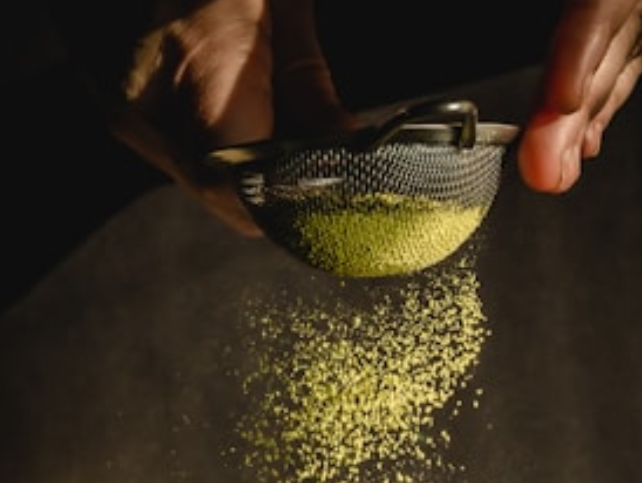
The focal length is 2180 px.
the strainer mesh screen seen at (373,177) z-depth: 0.580 m
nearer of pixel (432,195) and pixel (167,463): Pixel (432,195)
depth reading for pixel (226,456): 0.731 m
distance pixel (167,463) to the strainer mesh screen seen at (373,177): 0.183 m
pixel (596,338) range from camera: 0.711 m
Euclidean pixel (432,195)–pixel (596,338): 0.138 m
